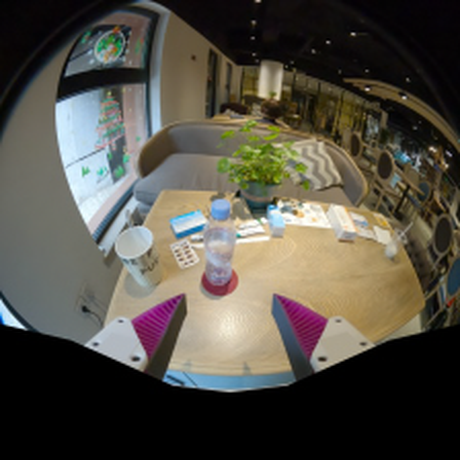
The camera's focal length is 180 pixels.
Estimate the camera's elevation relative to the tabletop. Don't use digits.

Thirty-nine centimetres

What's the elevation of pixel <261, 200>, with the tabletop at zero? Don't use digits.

Five centimetres

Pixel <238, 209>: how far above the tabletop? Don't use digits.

Two centimetres

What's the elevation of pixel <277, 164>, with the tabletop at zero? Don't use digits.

Nineteen centimetres

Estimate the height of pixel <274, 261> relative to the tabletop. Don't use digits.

Zero centimetres

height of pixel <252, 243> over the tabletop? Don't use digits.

Zero centimetres

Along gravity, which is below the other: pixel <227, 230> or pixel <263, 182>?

Pixel <263, 182>

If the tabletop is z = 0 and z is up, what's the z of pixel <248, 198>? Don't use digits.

Five centimetres

